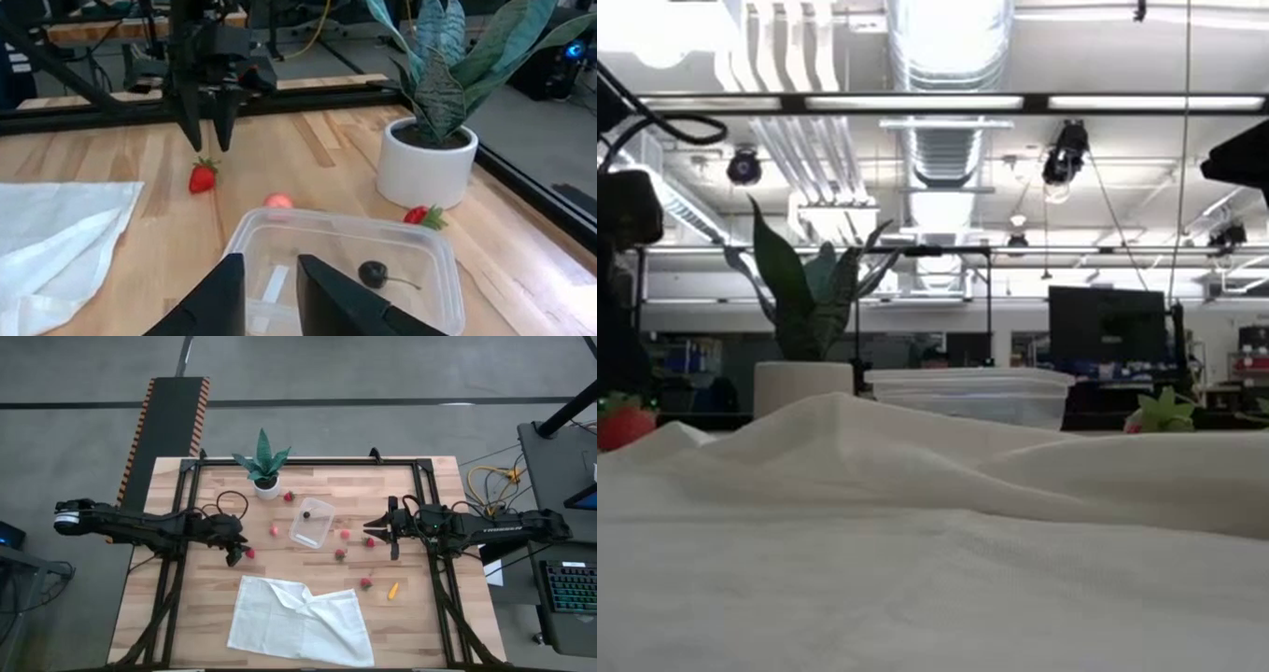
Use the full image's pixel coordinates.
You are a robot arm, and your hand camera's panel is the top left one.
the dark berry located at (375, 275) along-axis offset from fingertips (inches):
8.1
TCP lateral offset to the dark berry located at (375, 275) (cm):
right: 10.3
